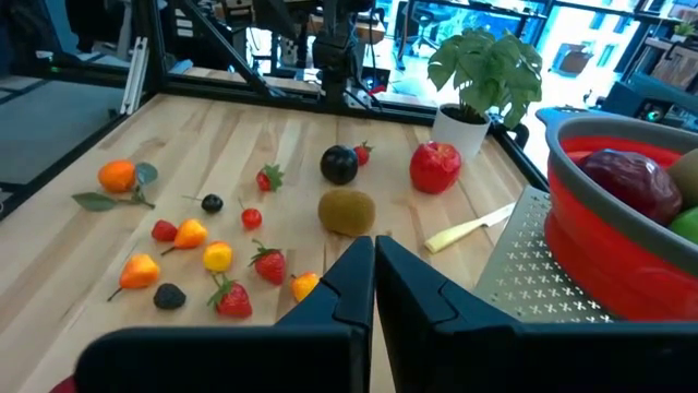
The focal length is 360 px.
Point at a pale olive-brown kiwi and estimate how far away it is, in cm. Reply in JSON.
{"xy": [682, 170], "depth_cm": 23.2}
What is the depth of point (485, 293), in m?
0.223
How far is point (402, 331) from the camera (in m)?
0.075
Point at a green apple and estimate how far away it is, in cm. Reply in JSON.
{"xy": [684, 224], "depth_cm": 20.5}
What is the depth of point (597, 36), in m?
3.853
